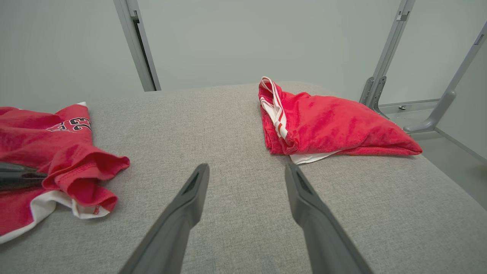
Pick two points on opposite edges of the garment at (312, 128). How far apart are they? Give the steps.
Real span: about 20.4 cm
Edge pixels: (261, 114), (407, 155)
Span in pixels = sqrt((407 - 261)^2 + (155 - 114)^2) = 152 px
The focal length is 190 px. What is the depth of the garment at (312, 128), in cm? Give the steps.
Depth = focal length * real span / span in pixels = 190 * 20.4 / 152 = 25.5 cm
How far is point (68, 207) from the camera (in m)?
0.18
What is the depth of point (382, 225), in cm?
17.0
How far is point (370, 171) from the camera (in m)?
0.22
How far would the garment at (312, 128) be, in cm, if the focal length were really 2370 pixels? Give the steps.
Depth = focal length * real span / span in pixels = 2370 * 20.4 / 152 = 318.1 cm
